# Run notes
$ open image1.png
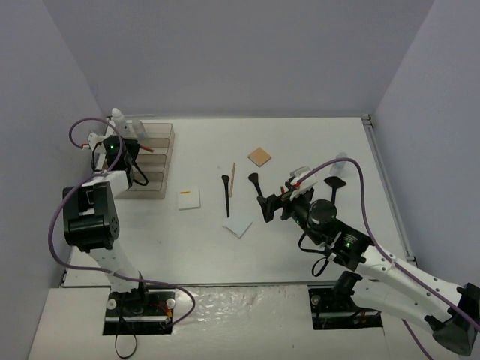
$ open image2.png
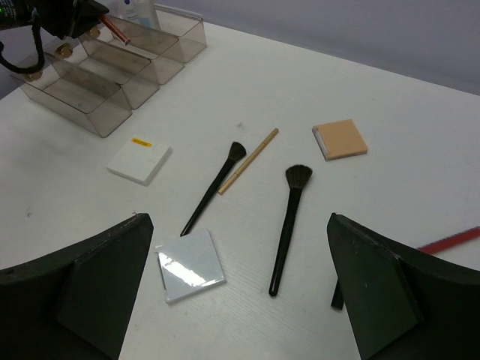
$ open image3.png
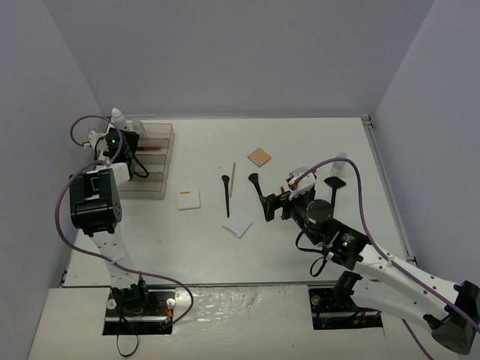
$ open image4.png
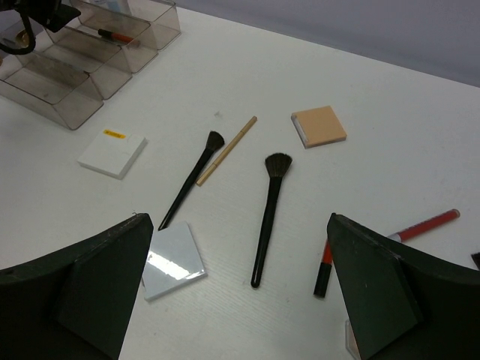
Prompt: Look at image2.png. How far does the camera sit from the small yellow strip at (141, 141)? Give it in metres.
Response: approximately 0.486 m

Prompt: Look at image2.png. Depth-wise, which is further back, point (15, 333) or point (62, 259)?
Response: point (62, 259)

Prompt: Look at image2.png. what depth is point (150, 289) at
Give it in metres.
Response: approximately 0.361 m

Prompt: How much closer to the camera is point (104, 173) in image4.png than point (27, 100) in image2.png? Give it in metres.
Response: 0.159 m

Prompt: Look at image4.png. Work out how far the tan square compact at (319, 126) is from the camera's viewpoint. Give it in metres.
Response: approximately 0.459 m

